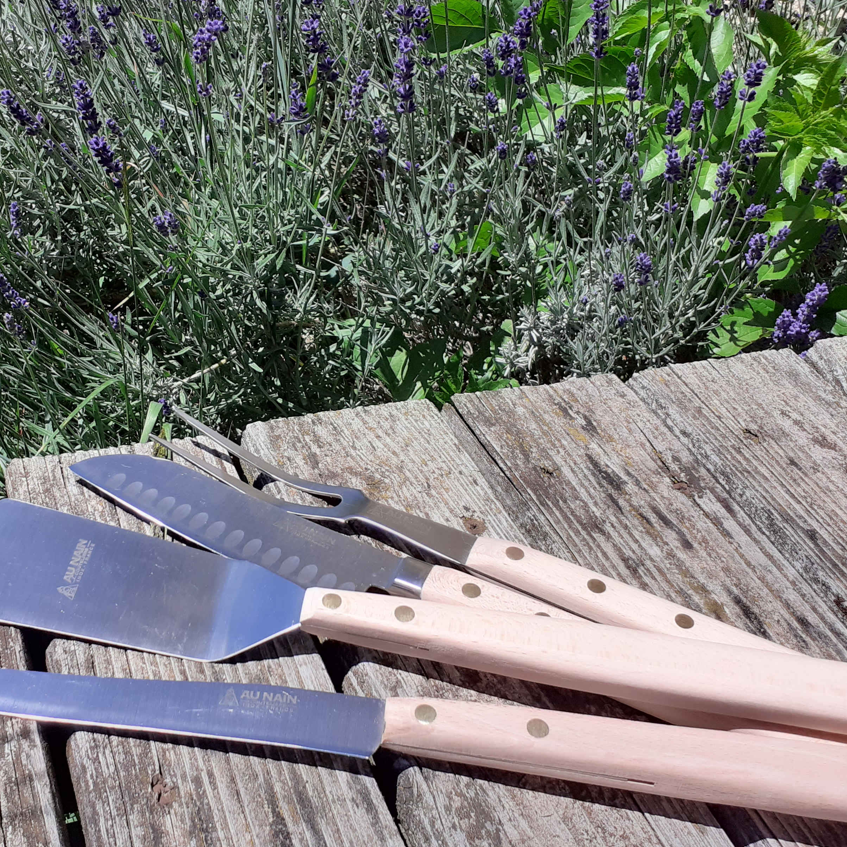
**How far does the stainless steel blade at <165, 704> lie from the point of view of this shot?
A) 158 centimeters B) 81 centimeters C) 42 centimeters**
C)

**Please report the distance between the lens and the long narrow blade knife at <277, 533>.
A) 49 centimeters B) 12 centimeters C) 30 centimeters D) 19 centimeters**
A)

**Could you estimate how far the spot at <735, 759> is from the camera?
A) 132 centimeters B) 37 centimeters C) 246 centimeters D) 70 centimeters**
B)

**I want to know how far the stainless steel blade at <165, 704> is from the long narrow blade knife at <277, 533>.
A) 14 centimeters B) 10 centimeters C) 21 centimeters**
B)

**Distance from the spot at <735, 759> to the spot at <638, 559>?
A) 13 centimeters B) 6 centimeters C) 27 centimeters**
A)

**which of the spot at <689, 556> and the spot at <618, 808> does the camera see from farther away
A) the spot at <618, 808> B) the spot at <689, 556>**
B)

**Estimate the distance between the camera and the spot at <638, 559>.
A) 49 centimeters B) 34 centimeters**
A)

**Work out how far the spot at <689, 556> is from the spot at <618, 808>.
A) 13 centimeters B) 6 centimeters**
A)

